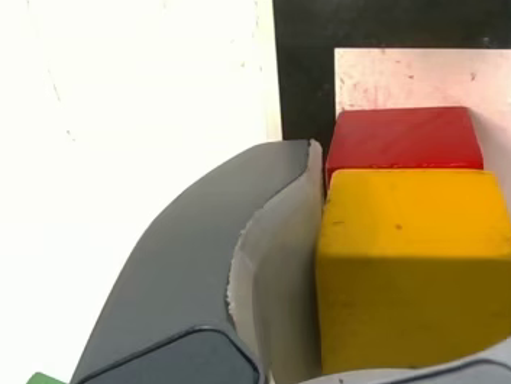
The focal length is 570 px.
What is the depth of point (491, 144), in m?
0.179
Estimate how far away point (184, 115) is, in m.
0.190
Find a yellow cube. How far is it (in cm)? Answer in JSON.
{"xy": [419, 264], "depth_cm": 10.7}
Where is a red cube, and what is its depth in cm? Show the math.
Position in the image: (406, 136)
Endpoints: (330, 146), (476, 135)
Span in the image = sqrt((476 - 330)^2 + (146 - 135)^2) = 146 px
Actual span: about 4.0 cm
Distance = focal length * actual span / span in the image = 570 * 4.0 / 146 = 15.6 cm
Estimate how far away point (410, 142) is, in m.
0.152
